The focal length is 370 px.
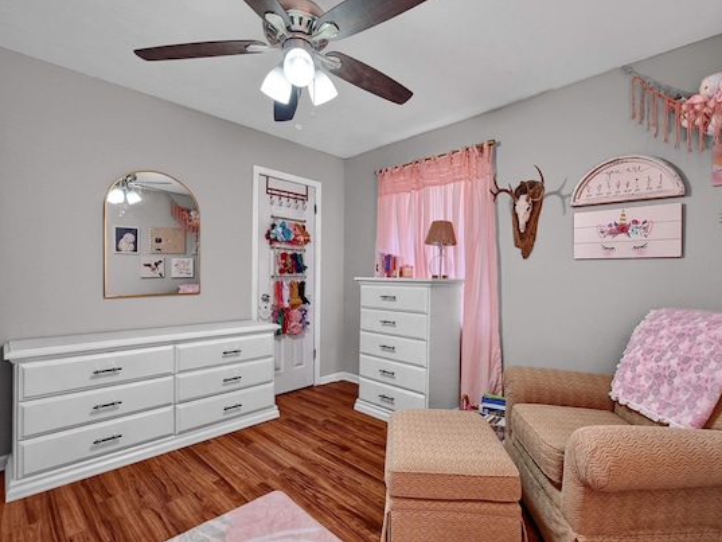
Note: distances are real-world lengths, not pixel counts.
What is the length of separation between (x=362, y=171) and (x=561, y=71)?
2.21 metres

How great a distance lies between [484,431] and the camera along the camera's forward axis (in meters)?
1.79

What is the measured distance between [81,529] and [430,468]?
1720 millimetres

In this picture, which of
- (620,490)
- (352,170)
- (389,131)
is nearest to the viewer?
(620,490)

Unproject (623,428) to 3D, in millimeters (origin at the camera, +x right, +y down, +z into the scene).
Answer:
(992, 595, 1311)

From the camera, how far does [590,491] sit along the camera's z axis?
4.24 ft

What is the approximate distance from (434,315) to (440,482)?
1.48 metres

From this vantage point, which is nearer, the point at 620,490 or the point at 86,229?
the point at 620,490

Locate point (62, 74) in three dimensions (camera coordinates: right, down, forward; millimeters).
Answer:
(-1974, -1303, 2592)

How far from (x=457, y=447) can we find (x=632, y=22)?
2.38m

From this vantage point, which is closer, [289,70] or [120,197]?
[289,70]

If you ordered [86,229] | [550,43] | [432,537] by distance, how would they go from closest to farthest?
[432,537] → [550,43] → [86,229]

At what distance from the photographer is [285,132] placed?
361 cm

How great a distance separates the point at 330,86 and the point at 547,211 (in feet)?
5.80

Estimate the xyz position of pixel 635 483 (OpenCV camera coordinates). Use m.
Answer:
(0.96, 0.75, 1.21)

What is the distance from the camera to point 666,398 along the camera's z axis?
1664 mm

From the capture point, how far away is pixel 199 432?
2.75 metres

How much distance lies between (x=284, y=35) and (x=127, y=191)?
188 centimetres

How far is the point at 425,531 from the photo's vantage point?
148cm

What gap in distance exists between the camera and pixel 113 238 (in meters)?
2.80

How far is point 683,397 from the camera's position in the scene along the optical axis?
62.4 inches

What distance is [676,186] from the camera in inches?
81.2

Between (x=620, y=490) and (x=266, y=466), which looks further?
(x=266, y=466)
